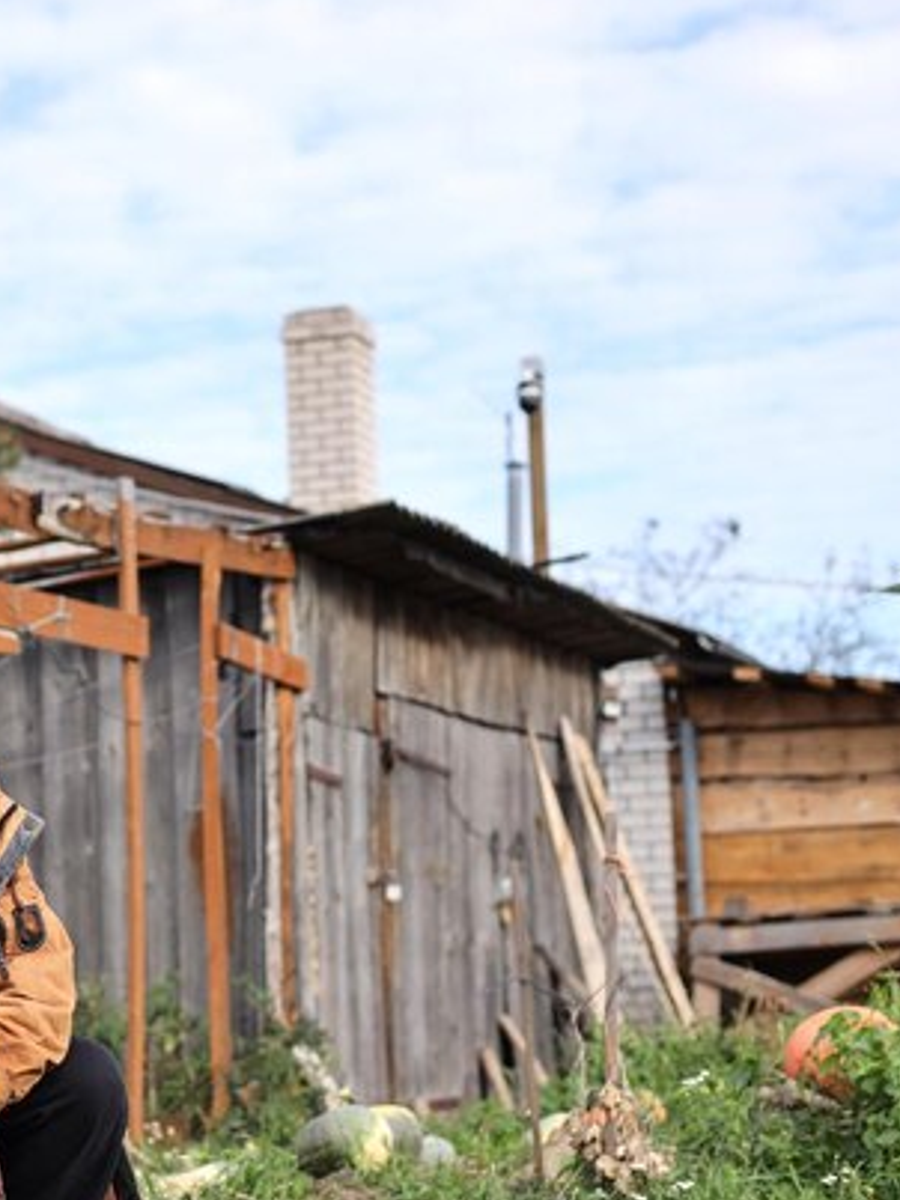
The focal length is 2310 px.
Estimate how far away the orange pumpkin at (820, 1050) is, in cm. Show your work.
Opposite edges: (860, 1005), (803, 1087)
True span ≈ 29.7 cm
Apparent span = sqrt((860 - 803)^2 + (1087 - 1005)^2) = 100 px
Distance = focal length * true span / apparent span = 2310 * 29.7 / 100 = 686.1 cm
